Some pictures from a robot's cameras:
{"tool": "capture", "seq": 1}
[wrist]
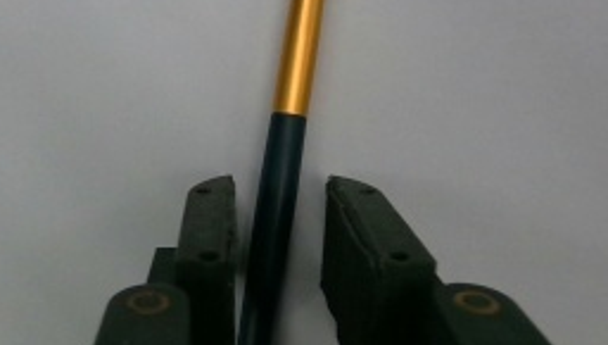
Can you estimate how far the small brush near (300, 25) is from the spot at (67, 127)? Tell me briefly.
They're about 5.3 centimetres apart.
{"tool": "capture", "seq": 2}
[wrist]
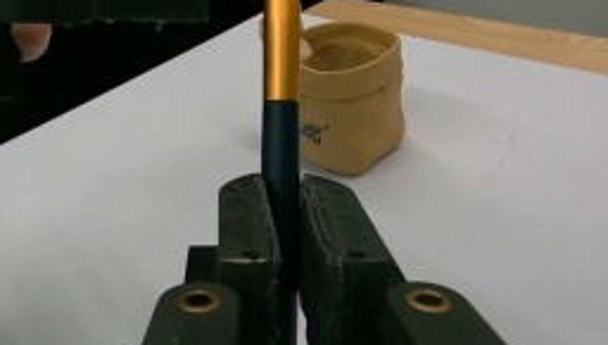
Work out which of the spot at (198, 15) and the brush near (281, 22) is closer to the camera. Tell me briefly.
That would be the brush near (281, 22).
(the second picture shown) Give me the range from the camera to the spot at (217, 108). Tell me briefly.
About 44.9 centimetres from the camera.
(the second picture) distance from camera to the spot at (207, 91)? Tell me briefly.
Depth: 47.8 centimetres.
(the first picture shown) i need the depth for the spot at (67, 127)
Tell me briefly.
Depth: 10.5 centimetres.
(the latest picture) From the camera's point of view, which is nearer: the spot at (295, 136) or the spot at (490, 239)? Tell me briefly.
The spot at (295, 136).
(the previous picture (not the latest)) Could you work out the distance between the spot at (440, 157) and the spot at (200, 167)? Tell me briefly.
Roughly 5.1 centimetres.
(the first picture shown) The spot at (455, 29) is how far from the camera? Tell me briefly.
I'd say 11.5 centimetres.
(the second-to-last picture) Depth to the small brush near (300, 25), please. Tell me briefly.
The camera is 10.7 centimetres from the small brush near (300, 25).
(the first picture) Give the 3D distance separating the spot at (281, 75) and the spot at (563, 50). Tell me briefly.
I get 6.0 centimetres.
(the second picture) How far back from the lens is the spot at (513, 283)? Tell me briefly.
The depth is 25.7 centimetres.
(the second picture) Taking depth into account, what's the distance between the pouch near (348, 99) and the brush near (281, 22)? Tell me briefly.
Roughly 22.3 centimetres.
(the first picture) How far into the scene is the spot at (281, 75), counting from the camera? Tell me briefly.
I'd say 10.7 centimetres.
